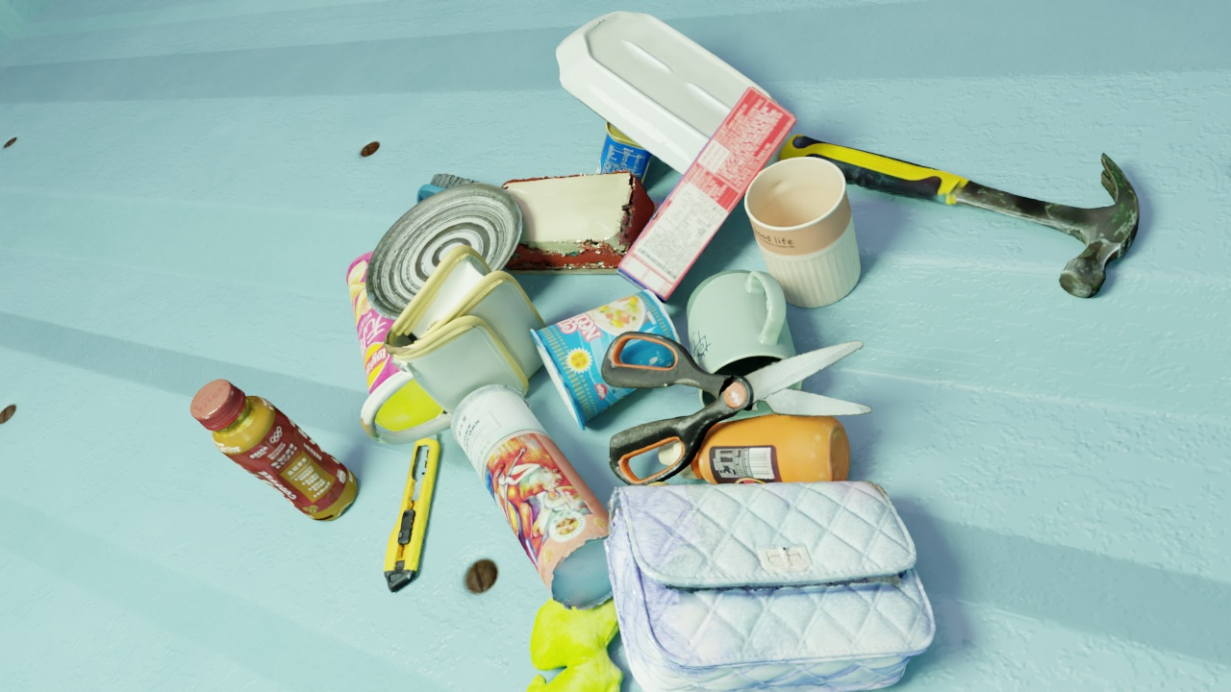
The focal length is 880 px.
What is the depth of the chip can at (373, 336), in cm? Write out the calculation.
Opposite edges: (351, 263), (423, 423)
Physical size across the view ~ 18.0 cm
Apparent size = sqrt((423 - 351)**2 + (423 - 263)**2) = 175 px
Depth = focal length * physical size / apparent size = 880 * 18.0 / 175 = 90.5 cm
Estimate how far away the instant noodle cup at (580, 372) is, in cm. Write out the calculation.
Opposite edges: (550, 377), (672, 320)
Physical size across the view ~ 11.8 cm
Apparent size = sqrt((672 - 550)**2 + (377 - 320)**2) = 135 px
Depth = focal length * physical size / apparent size = 880 * 11.8 / 135 = 76.9 cm
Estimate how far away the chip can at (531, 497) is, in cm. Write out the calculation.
Opposite edges: (477, 388), (606, 598)
Physical size across the view ~ 19.7 cm
Apparent size = sqrt((606 - 477)**2 + (598 - 388)**2) = 246 px
Depth = focal length * physical size / apparent size = 880 * 19.7 / 246 = 70.5 cm
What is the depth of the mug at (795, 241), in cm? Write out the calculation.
Opposite edges: (804, 157), (805, 308)
Physical size across the view ~ 13.1 cm
Apparent size = sqrt((805 - 804)**2 + (308 - 157)**2) = 151 px
Depth = focal length * physical size / apparent size = 880 * 13.1 / 151 = 76.3 cm
